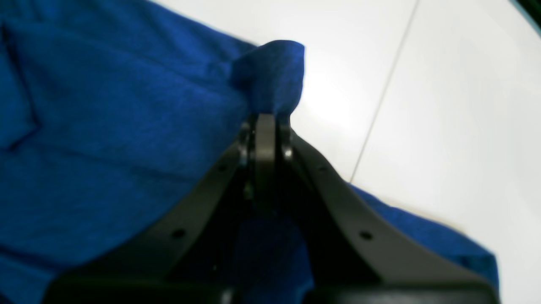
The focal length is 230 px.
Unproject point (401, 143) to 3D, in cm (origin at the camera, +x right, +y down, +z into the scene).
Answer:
(10.1, -0.7, 18.1)

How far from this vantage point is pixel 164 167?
165mm

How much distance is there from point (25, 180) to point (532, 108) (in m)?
0.400

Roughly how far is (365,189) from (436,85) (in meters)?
0.100

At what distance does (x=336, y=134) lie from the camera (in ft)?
0.591

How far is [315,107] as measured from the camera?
7.11 inches

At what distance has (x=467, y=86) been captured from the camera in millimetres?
181

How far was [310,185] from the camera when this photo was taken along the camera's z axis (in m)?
0.078

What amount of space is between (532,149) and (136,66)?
1.055 ft

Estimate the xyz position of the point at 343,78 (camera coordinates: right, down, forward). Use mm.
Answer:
(56, -58, 181)

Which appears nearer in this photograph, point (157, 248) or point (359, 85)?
point (157, 248)

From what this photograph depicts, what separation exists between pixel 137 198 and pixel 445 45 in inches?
10.31

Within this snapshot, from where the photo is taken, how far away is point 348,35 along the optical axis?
0.597ft

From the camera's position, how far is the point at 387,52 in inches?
7.13

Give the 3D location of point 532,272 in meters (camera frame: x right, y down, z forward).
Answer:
(0.207, 0.095, 0.179)

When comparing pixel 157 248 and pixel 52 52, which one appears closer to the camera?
pixel 157 248

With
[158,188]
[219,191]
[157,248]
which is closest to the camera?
[157,248]

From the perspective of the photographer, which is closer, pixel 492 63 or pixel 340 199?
pixel 340 199

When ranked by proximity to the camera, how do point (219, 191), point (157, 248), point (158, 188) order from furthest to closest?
point (158, 188), point (219, 191), point (157, 248)

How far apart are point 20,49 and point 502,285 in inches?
16.66

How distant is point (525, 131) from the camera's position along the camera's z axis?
0.181 m

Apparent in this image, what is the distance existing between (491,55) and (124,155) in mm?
296

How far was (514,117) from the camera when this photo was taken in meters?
0.181
